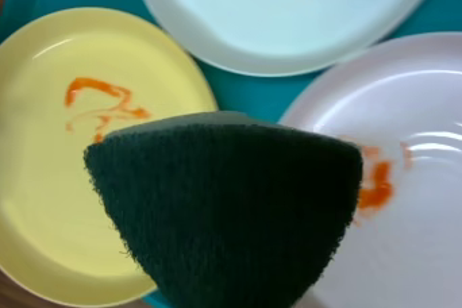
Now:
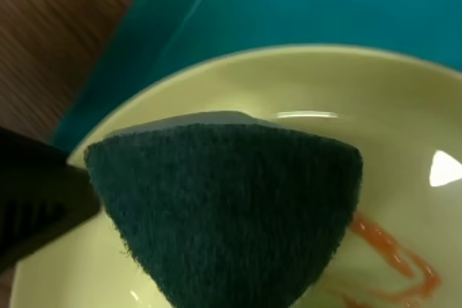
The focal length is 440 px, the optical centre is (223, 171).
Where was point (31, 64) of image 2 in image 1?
out of view
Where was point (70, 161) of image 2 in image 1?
out of view
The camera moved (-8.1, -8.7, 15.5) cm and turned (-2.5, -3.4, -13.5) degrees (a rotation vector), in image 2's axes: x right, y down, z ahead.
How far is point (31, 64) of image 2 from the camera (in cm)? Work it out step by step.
Same point in image 1: out of view, so can't triangulate
Estimated depth ≈ 20.6 cm
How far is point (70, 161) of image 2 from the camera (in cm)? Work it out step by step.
Same point in image 1: out of view, so can't triangulate
Estimated depth ≈ 13.5 cm
